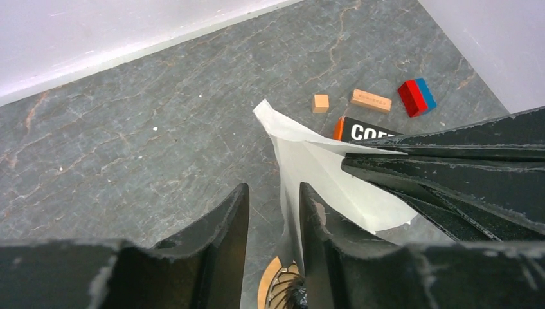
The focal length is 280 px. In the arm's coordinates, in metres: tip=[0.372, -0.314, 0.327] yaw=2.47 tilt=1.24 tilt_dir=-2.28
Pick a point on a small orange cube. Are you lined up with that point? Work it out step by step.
Small orange cube: pixel (321, 103)
Going straight down, the gripper lands at: (258, 236)
Error right in the image: about 0.108 m
Error up in the image: about 0.225 m
Image right, in the arm's axes = (cos(yaw), sin(yaw)) = (cos(2.47), sin(2.47)) = (-0.783, 0.622)
Image up, in the arm's axes = (-sin(yaw), cos(yaw)) = (-0.622, -0.783)
Move = error right * image right + error up * image up = 0.108 * (-0.783, 0.622) + 0.225 * (-0.622, -0.783) = (-0.225, -0.109) m
Target = tip + move = (0.372, -0.314) + (-0.225, -0.109) = (0.147, -0.423) m
Distance to move = sqrt((-0.225)^2 + (-0.109)^2) = 0.250 m
Lined up (within 0.02 m)? 0.250 >= 0.02, so no
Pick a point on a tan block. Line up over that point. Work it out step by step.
Tan block: pixel (371, 100)
Going straight down, the gripper lands at: (258, 236)
Error right in the image: about 0.208 m
Error up in the image: about 0.242 m
Image right, in the arm's axes = (cos(yaw), sin(yaw)) = (cos(2.47), sin(2.47)) = (-0.783, 0.622)
Image up, in the arm's axes = (-sin(yaw), cos(yaw)) = (-0.622, -0.783)
Move = error right * image right + error up * image up = 0.208 * (-0.783, 0.622) + 0.242 * (-0.622, -0.783) = (-0.313, -0.060) m
Target = tip + move = (0.372, -0.314) + (-0.313, -0.060) = (0.059, -0.374) m
Distance to move = sqrt((-0.313)^2 + (-0.060)^2) = 0.319 m
Lined up before moving (within 0.02 m)? 0.319 >= 0.02, so no
